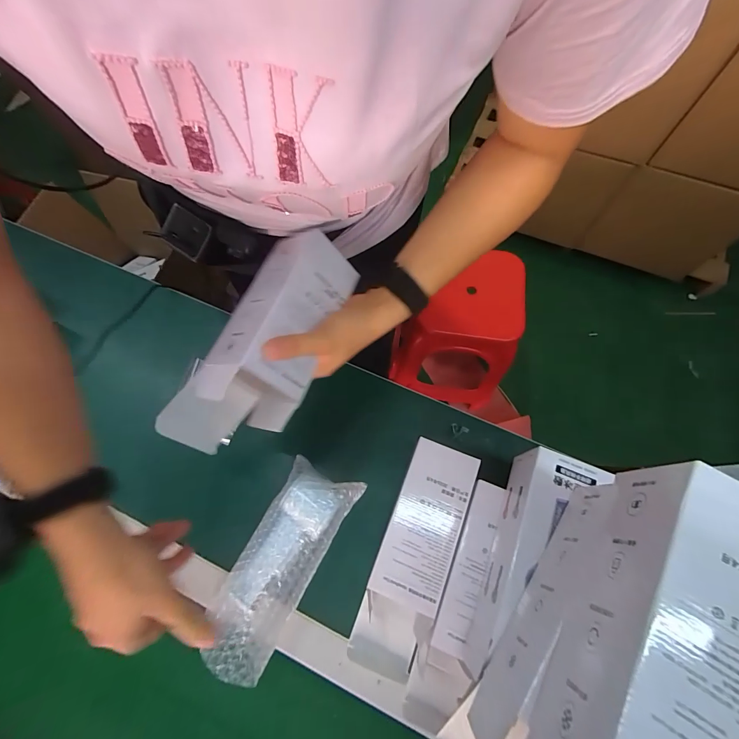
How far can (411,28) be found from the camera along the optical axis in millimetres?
159

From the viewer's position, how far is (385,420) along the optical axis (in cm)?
50.2

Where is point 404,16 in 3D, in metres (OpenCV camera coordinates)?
(0.015, -0.154, 0.155)

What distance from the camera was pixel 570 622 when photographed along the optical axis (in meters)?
0.209

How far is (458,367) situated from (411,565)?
0.984 metres

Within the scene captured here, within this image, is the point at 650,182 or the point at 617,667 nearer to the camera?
the point at 617,667

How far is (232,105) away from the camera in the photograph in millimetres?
186

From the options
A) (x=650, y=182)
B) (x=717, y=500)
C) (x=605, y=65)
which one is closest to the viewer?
(x=717, y=500)

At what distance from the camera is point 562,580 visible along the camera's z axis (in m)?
0.247

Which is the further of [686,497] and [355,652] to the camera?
[355,652]

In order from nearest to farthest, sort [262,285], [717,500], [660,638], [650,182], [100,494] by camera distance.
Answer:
[660,638]
[717,500]
[100,494]
[262,285]
[650,182]

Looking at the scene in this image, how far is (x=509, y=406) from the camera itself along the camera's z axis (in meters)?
1.224

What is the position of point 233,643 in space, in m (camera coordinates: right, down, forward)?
(-0.128, 0.258, 0.333)

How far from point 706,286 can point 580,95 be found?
163.1 centimetres

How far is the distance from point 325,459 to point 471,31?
0.437m

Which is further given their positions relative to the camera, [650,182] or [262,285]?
[650,182]

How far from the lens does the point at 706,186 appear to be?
0.979 metres

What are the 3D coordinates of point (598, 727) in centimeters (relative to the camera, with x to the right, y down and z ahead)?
(10.0, 15.6, 15.5)

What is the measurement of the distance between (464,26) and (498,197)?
0.587 ft

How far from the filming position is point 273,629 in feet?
1.146

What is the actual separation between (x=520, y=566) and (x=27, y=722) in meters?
0.681

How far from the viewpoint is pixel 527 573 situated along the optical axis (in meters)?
0.288

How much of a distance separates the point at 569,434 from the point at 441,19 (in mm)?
1243
